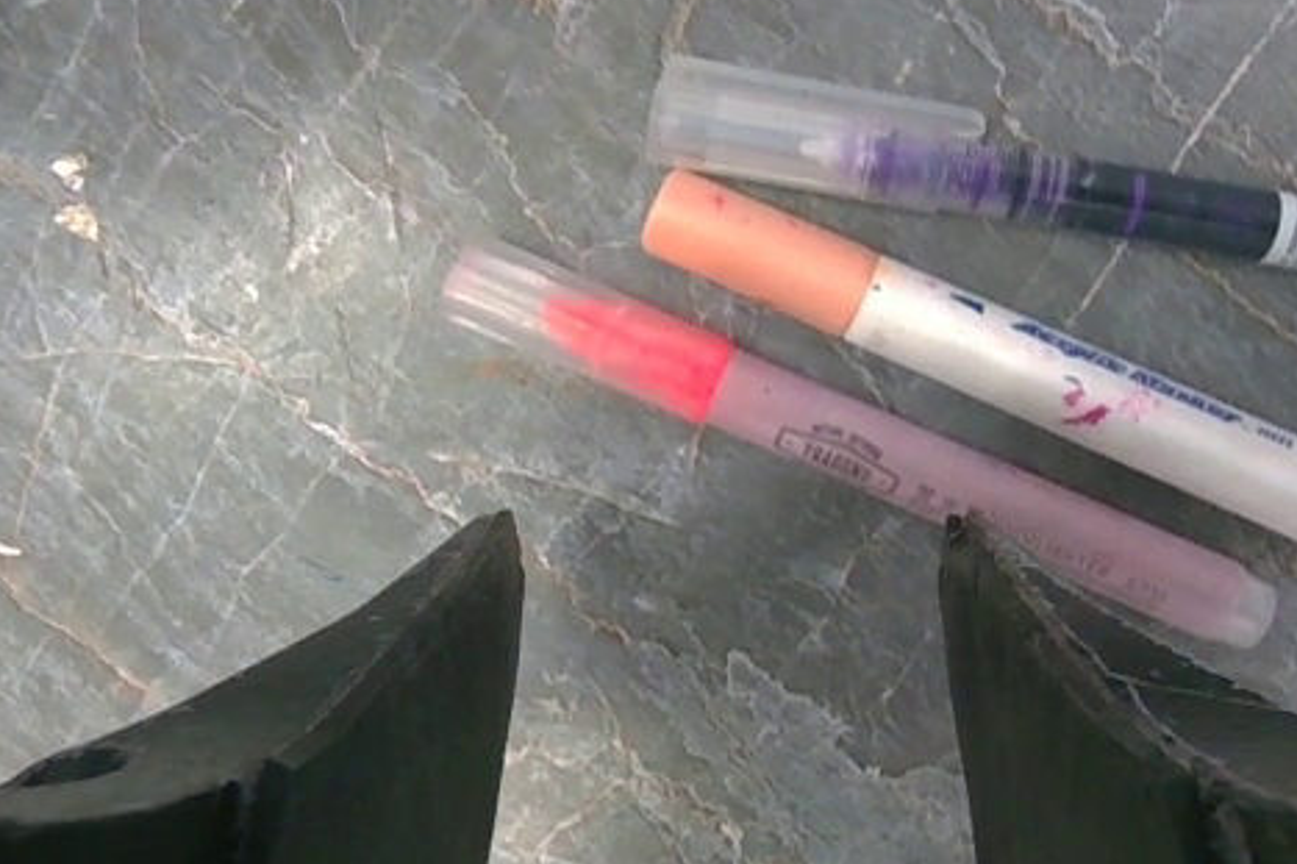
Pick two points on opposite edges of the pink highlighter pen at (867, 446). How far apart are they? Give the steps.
True span ≈ 12.0 cm
Endpoints: (450, 270), (1271, 618)
Apparent span = √((1271 − 450)² + (618 − 270)²) = 892 px
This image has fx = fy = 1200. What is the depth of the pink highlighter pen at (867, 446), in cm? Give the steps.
Distance from the camera = focal length × true span ÷ apparent span = 1200 × 12.0 ÷ 892 = 16.1 cm
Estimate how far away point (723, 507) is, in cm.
17.0
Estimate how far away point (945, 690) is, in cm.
17.2
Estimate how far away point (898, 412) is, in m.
0.167
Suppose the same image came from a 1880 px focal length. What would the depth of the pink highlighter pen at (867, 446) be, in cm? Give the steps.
Distance from the camera = focal length × true span ÷ apparent span = 1880 × 12.0 ÷ 892 = 25.3 cm
